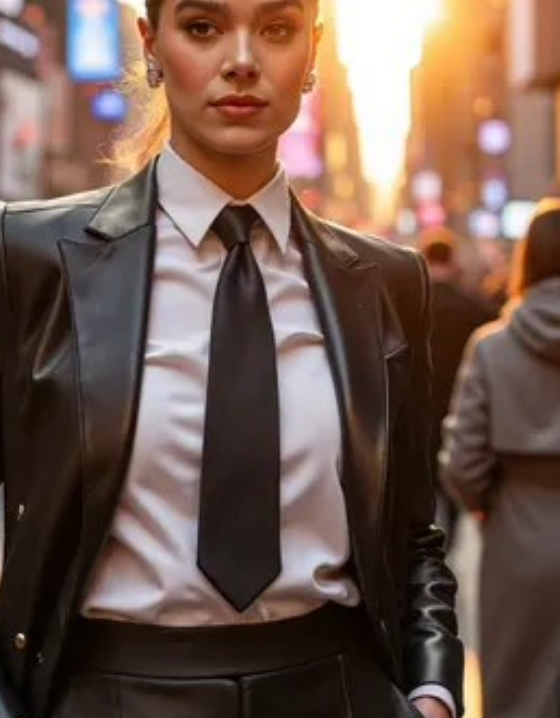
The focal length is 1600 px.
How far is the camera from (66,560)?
2.20 m

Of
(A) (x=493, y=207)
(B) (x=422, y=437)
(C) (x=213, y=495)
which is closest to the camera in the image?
(C) (x=213, y=495)

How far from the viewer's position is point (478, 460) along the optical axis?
5.12m

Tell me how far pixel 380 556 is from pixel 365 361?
0.28 meters

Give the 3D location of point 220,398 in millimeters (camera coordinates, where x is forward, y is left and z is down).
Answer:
(2173, 81, 53)

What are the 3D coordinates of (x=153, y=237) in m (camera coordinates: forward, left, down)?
(2.28, 0.18, -0.17)

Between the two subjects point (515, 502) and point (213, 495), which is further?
point (515, 502)

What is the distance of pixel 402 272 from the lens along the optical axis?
254 cm

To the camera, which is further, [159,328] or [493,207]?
[493,207]

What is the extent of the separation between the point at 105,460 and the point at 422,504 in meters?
0.62

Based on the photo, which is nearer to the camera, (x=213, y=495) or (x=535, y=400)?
(x=213, y=495)

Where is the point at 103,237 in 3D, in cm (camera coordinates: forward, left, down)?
(226, 25, -17)

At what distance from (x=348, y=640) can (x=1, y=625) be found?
1.63ft

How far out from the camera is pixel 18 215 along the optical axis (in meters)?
2.30

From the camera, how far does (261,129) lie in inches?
89.4

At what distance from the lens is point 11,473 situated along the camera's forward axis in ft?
7.58

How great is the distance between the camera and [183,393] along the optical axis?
7.25ft

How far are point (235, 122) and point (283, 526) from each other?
573 millimetres

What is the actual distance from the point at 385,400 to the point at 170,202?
43 cm

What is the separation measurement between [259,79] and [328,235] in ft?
0.99

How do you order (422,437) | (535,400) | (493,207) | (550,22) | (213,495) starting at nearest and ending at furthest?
(213,495), (422,437), (535,400), (550,22), (493,207)

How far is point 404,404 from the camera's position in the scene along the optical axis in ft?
8.08

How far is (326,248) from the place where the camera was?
2.41 metres
